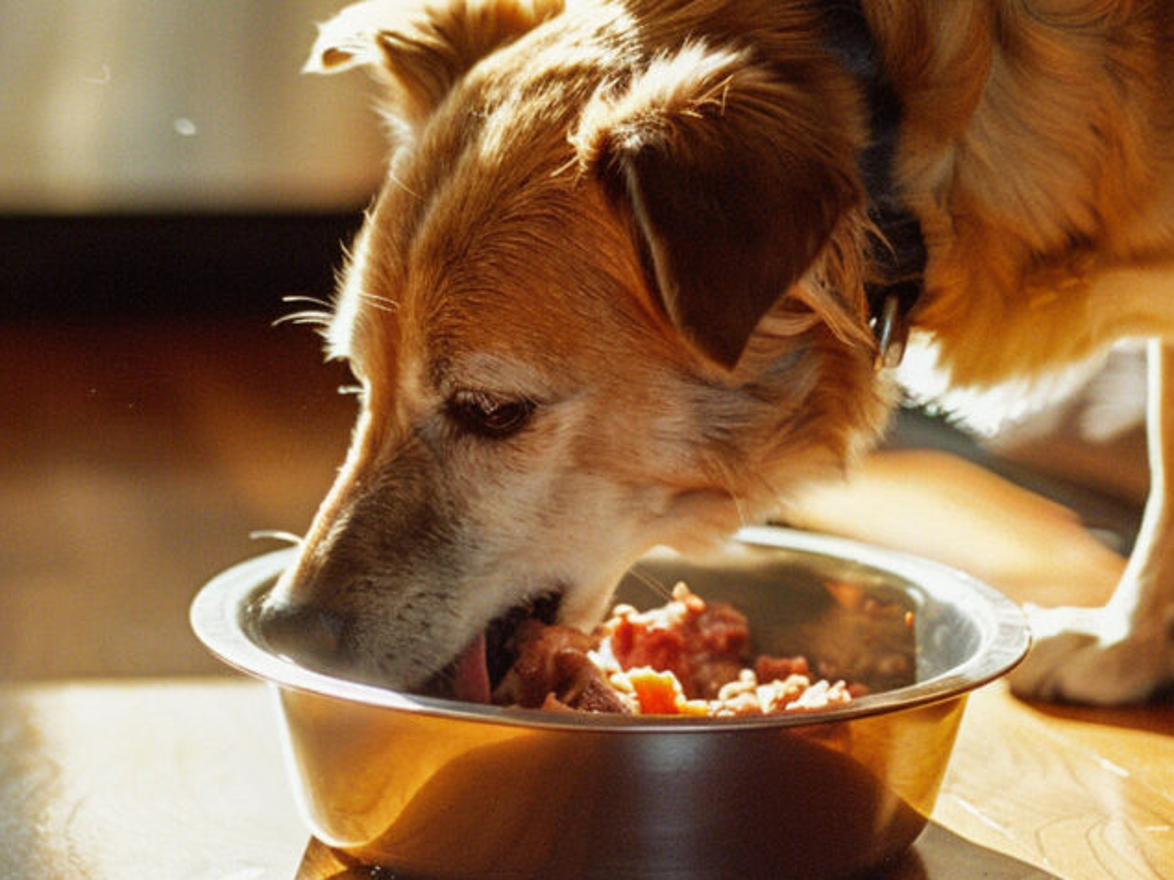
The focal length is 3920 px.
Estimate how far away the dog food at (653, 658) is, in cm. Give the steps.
Edge pixels: (492, 698), (855, 698)
Real size ≈ 10.4 cm
Size in pixels = 855 - 492 = 363 px
Depth = focal length × real size / size in pixels = 3920 × 10.4 / 363 = 112.3 cm
